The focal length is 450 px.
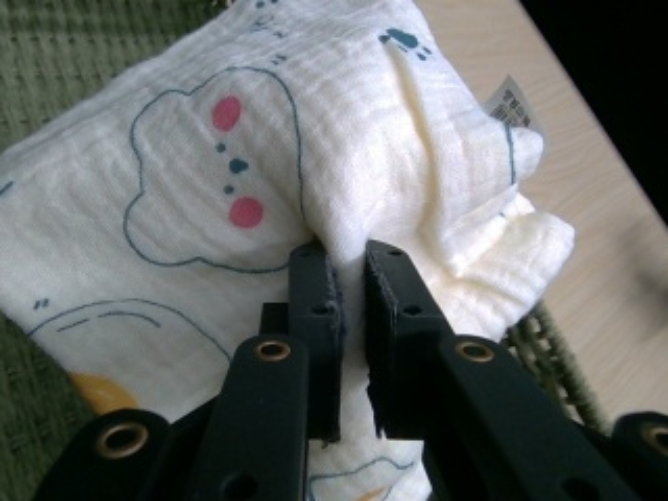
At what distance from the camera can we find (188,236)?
0.11 metres

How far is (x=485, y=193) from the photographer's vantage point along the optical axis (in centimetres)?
13.9

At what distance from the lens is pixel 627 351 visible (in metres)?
0.45

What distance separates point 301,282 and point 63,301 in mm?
60

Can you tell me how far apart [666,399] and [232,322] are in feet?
1.64

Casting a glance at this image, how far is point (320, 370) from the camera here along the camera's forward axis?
0.258 ft

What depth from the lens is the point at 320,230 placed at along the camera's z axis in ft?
0.36

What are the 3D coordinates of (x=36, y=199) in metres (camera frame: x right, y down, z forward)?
(-0.069, -0.012, 0.101)

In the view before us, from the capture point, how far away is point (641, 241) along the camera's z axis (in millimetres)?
560

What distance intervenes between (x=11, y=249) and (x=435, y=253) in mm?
113

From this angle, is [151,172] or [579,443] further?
[151,172]

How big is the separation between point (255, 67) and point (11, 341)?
163 mm

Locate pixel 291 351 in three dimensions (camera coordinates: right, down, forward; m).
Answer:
(-0.007, 0.016, 0.070)

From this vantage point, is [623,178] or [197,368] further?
[623,178]

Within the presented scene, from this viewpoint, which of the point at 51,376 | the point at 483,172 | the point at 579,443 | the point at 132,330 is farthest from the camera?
the point at 51,376

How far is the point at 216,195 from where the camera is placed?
0.368 ft

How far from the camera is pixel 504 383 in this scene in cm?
6.5

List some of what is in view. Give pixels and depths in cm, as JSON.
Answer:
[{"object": "cloth", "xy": [207, 199], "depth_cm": 11.1}]
